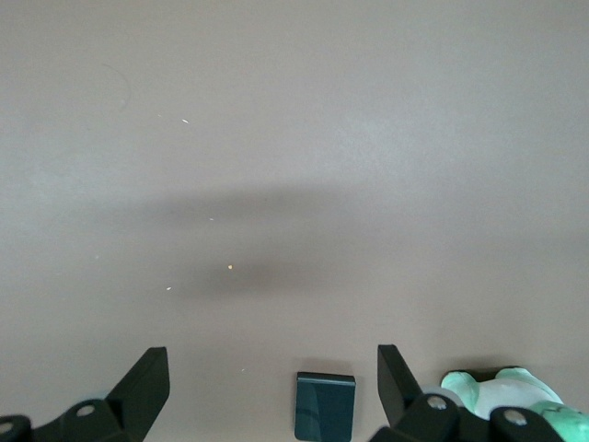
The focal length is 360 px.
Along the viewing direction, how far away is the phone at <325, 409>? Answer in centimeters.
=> 44.0
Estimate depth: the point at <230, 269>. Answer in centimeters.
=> 43.2
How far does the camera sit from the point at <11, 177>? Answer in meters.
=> 0.435
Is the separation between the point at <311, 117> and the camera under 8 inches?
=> No
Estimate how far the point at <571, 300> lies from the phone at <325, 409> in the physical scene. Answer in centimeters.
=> 31.8
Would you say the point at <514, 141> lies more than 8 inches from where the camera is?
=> Yes
